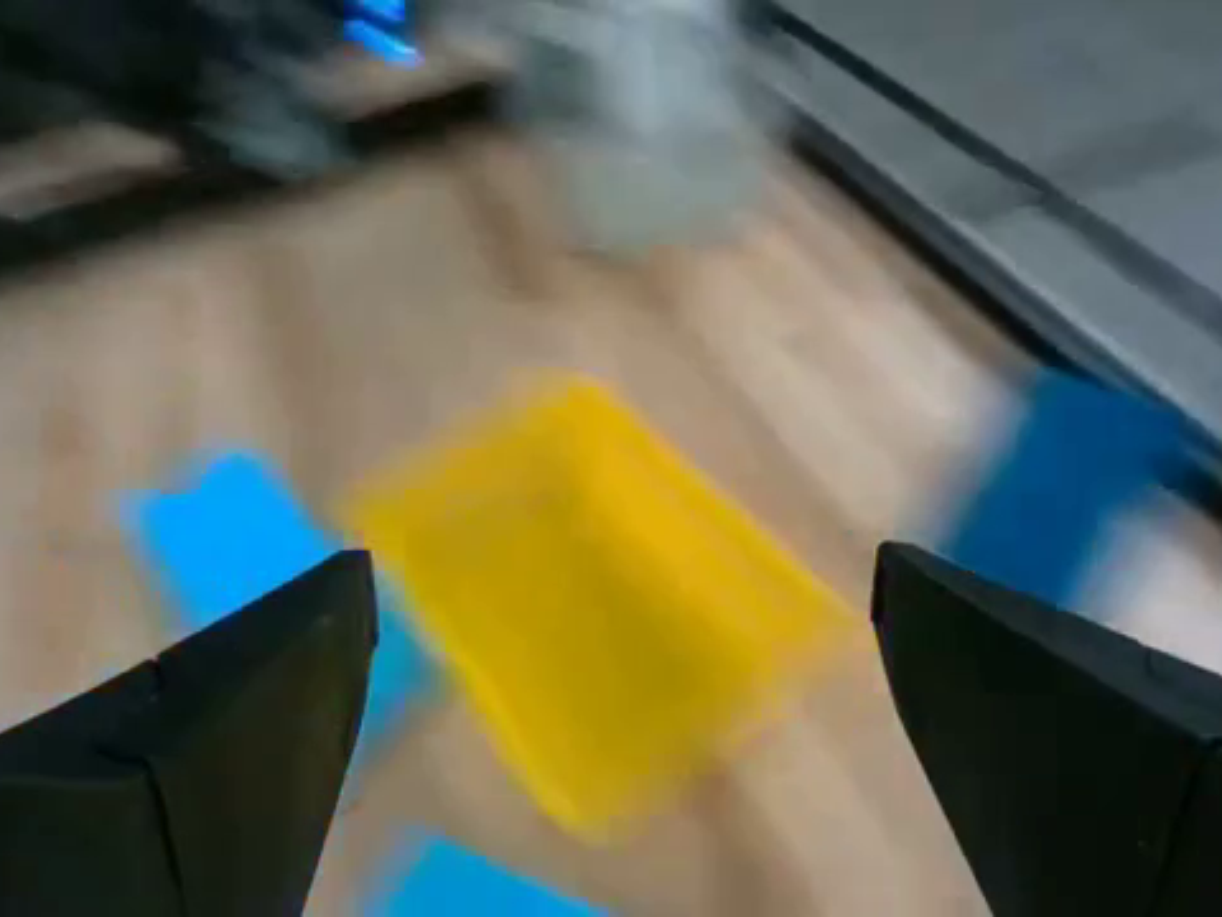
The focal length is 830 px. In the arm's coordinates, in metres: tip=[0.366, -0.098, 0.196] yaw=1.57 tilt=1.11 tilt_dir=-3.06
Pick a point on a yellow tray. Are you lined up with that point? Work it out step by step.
Yellow tray: at (594, 587)
Going straight down, the gripper lands: below the picture
Error right in the picture: about -0.032 m
Error up in the picture: about 0.132 m
Picture right, in the arm's axes = (cos(yaw), sin(yaw)) = (cos(1.57), sin(1.57)) = (0.001, 1.000)
Picture up, in the arm's axes = (-sin(yaw), cos(yaw)) = (-1.000, 0.001)
Move = error right * picture right + error up * picture up = -0.032 * (0.001, 1.000) + 0.132 * (-1.000, 0.001) = (-0.132, -0.032) m
New position = tip + move = (0.366, -0.098) + (-0.132, -0.032) = (0.234, -0.130) m
Length of the move = sqrt((-0.132)^2 + (-0.032)^2) = 0.136 m
Lined up (within 0.02 m)? 0.136 >= 0.02, so no
